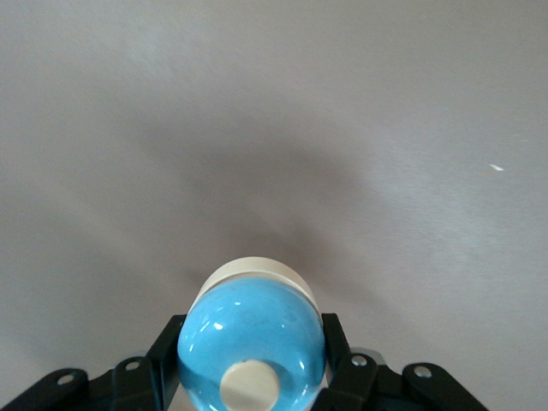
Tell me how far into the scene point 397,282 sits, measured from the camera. approximately 208 mm
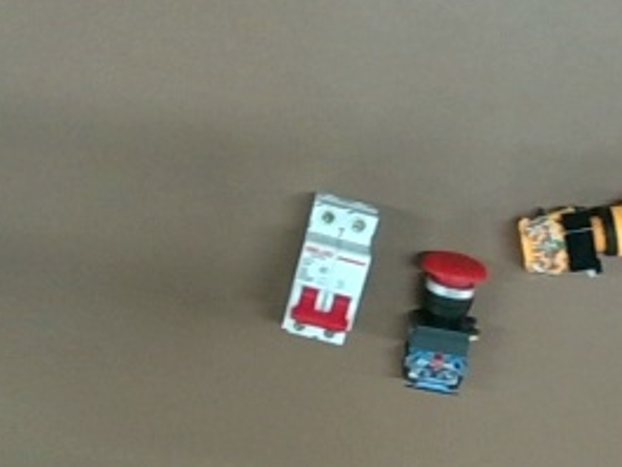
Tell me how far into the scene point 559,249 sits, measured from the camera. approximately 505 mm
